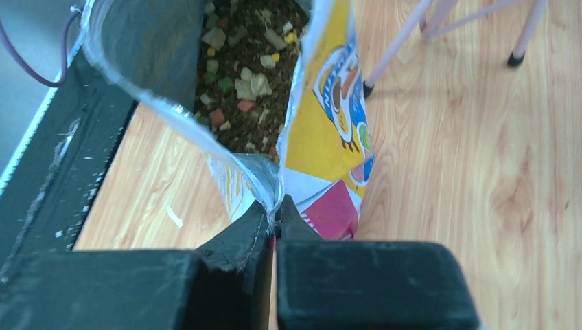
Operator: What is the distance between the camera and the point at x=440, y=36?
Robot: 482 mm
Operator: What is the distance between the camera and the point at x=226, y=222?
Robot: 388 mm
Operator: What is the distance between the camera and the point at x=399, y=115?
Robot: 438 mm
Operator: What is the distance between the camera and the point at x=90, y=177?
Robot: 402 mm
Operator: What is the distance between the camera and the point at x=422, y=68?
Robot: 463 mm
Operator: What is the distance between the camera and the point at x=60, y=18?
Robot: 478 mm
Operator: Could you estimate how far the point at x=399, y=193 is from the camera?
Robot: 403 mm
